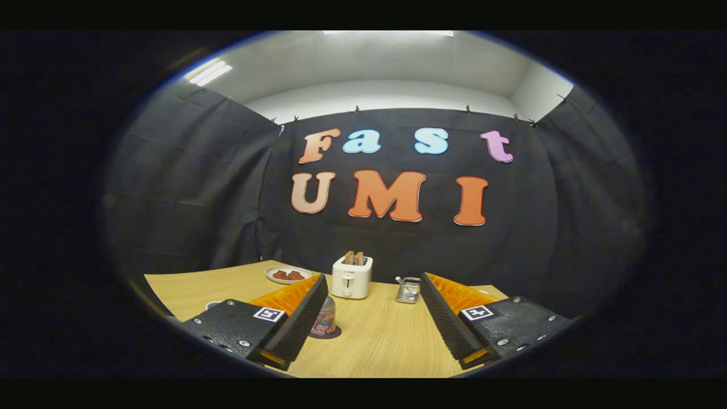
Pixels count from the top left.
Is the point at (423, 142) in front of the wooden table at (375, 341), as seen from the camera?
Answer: Nope
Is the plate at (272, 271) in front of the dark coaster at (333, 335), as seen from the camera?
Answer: Nope
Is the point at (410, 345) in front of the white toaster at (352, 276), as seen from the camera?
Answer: Yep
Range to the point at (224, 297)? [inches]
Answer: 15.6
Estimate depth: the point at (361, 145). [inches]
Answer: 40.4
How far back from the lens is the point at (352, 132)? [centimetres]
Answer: 105.3
